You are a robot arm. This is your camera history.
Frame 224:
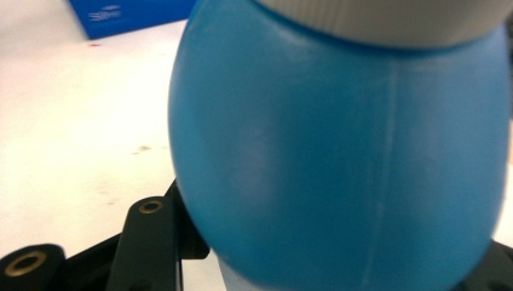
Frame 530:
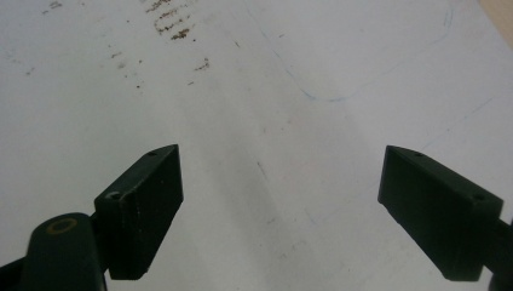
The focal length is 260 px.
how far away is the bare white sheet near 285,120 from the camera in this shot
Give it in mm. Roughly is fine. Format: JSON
{"answer_mm": 216}
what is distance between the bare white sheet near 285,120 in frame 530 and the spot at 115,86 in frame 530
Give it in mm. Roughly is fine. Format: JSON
{"answer_mm": 137}
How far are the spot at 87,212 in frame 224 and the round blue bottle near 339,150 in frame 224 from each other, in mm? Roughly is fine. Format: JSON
{"answer_mm": 244}
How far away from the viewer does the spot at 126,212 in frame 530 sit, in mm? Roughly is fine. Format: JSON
{"answer_mm": 65}
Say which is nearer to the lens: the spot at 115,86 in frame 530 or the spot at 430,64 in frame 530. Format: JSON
{"answer": "spot at 115,86 in frame 530"}
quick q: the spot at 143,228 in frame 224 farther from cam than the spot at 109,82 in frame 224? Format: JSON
{"answer": false}
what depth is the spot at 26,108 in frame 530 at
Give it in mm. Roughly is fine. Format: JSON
{"answer_mm": 197}
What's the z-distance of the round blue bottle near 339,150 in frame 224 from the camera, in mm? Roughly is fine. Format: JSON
{"answer_mm": 57}
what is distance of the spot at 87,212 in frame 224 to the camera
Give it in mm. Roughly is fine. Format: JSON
{"answer_mm": 228}
